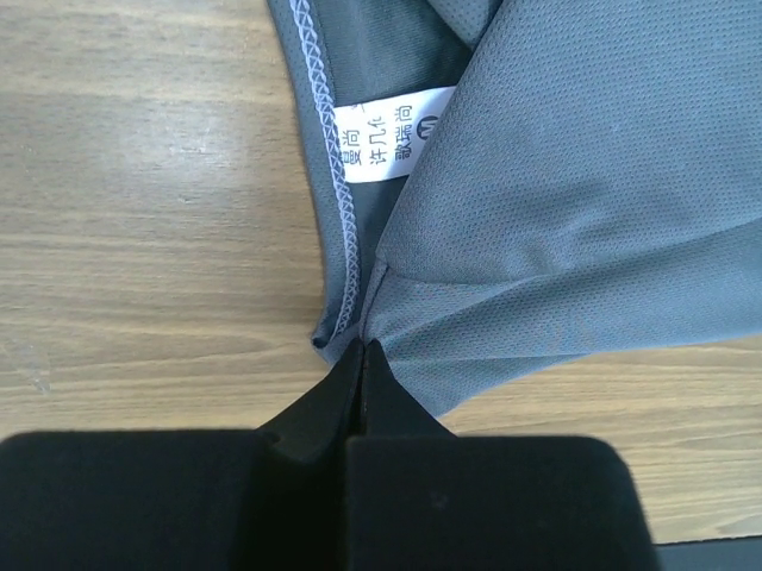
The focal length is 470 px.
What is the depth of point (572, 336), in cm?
16.0
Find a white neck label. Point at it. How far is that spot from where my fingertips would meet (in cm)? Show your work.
Where the fingertips would meet: at (364, 350), depth ≈ 14.9 cm
White neck label: at (385, 133), depth ≈ 12.3 cm
Ahead = object depth - fingertip depth = 12.3 - 14.9 = -2.6 cm
Right of the fingertips ≈ 0.7 cm
Down from the fingertips ≈ -6.0 cm
Total distance = √(ahead² + right² + down²) = √((-2.6)² + 0.7² + (-6.0)²) = 6.6 cm
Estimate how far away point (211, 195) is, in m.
0.129
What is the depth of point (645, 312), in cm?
16.1
